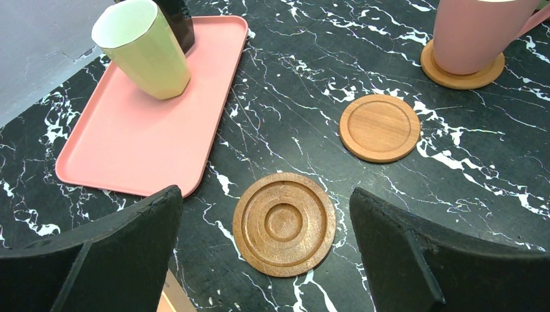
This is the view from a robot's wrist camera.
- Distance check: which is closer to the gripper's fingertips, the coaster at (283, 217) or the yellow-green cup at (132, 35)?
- The coaster
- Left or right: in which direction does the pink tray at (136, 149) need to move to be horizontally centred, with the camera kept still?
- Right
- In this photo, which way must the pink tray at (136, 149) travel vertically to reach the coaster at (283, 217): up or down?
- Down
